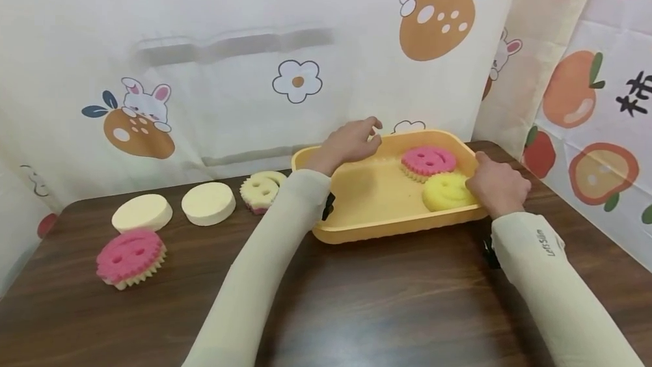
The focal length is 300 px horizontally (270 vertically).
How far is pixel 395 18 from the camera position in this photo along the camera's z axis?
0.483 metres

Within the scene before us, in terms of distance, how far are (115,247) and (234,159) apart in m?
0.276

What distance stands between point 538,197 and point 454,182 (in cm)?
17.2

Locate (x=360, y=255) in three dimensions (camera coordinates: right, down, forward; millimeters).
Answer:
(58, 134, 527)

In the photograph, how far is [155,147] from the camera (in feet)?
1.854

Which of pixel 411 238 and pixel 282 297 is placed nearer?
pixel 282 297

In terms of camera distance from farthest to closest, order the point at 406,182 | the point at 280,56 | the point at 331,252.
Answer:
the point at 406,182
the point at 331,252
the point at 280,56

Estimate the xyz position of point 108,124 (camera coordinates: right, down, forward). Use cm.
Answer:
(-40.8, -12.1, 53.2)

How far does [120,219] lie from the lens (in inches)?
21.75

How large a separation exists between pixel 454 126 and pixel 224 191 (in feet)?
1.722

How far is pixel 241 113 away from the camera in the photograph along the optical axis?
0.543 meters

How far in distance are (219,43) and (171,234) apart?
0.391m

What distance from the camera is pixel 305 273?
50.0cm

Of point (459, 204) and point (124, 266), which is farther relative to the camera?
point (459, 204)

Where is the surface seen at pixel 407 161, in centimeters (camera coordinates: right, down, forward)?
(16.9, -5.2, 64.2)

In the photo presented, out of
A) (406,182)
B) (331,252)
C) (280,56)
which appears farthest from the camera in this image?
(406,182)

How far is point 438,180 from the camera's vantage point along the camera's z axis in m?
0.586

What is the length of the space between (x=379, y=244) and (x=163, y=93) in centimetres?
46.6

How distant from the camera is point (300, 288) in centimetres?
48.3

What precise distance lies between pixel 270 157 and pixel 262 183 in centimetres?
7.2

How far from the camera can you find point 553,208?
0.587 meters

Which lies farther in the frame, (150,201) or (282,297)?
(150,201)

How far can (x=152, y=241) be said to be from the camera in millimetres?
513
